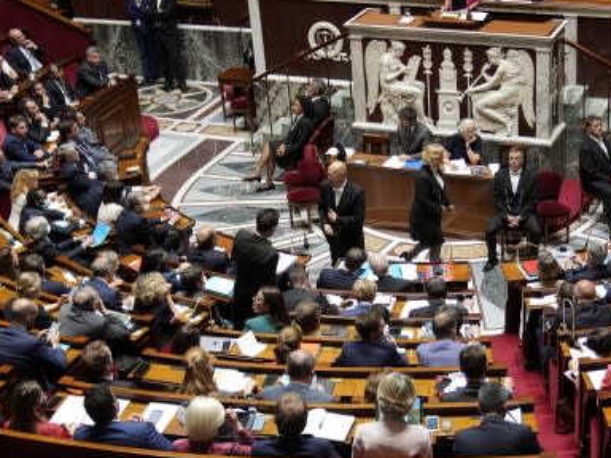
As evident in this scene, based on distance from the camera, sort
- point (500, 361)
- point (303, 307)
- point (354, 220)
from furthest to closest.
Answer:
point (354, 220) > point (500, 361) > point (303, 307)

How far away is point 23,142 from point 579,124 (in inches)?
246

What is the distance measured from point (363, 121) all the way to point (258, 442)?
797cm

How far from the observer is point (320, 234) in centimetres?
1266

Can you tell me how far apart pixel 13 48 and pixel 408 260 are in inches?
255

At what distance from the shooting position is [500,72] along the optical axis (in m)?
12.7

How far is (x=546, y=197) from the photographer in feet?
38.4

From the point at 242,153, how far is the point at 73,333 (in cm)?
731

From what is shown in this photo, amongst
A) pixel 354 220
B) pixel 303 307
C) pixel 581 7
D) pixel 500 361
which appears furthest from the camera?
pixel 581 7

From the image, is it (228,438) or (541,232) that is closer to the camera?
(228,438)

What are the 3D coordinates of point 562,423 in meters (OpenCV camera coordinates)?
(1.72, 1.30, 7.71)

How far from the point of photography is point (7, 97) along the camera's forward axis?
13.6 metres

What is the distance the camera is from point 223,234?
11810 millimetres

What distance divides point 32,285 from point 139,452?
2.58 meters

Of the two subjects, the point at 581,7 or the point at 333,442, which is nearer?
the point at 333,442

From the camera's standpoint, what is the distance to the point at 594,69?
13.9m

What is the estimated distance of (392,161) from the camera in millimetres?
12428

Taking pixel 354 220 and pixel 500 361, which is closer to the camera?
pixel 500 361

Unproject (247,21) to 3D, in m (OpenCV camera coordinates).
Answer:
(-0.82, -2.98, 17.30)

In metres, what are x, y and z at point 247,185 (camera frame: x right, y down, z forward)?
(-0.67, -0.51, 14.03)

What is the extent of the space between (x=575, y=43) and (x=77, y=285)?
6.91 m

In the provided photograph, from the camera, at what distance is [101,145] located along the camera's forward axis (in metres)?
13.5

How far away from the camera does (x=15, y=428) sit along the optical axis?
256 inches
